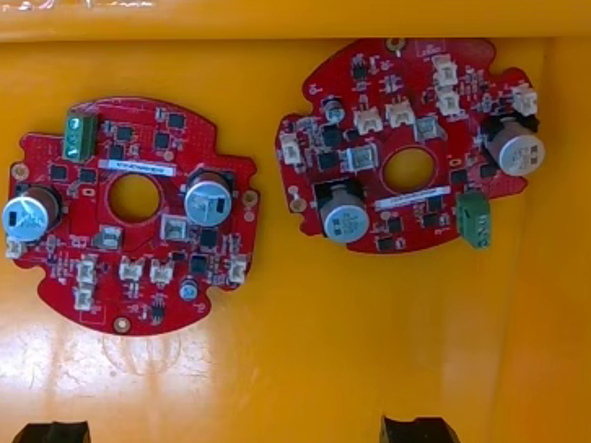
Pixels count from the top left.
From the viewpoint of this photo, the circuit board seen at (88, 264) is 24cm away.
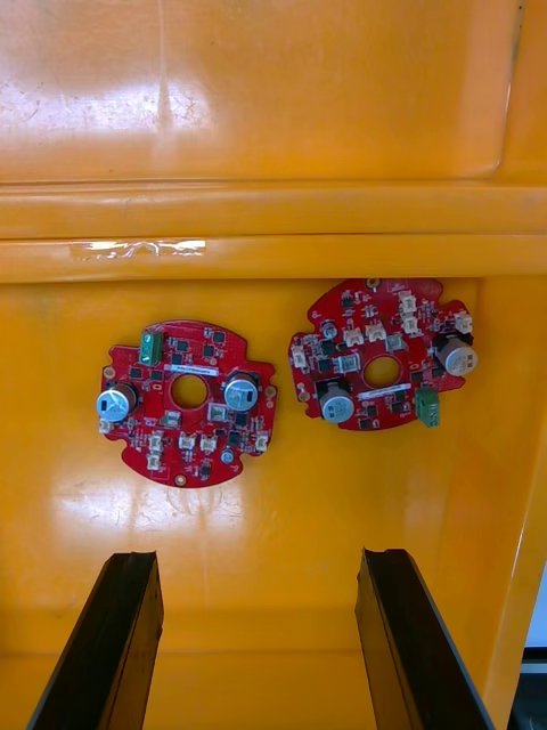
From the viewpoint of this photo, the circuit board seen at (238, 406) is 22cm away.
